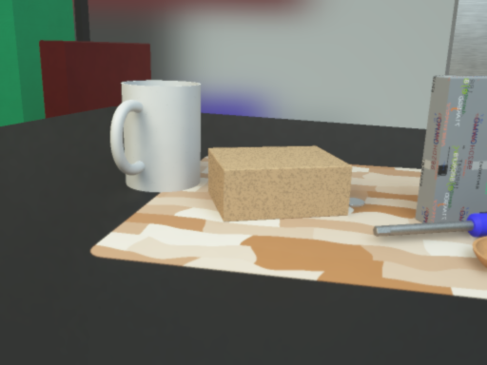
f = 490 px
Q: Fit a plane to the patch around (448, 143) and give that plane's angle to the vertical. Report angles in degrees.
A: 0°.
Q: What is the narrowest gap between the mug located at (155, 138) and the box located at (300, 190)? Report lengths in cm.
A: 2 cm.
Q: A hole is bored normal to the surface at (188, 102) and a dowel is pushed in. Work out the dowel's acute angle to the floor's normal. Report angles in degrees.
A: 90°.
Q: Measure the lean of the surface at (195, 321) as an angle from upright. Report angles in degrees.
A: 90°.
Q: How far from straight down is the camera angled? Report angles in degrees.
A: 74°.
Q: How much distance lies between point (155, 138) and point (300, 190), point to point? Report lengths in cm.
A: 14 cm.
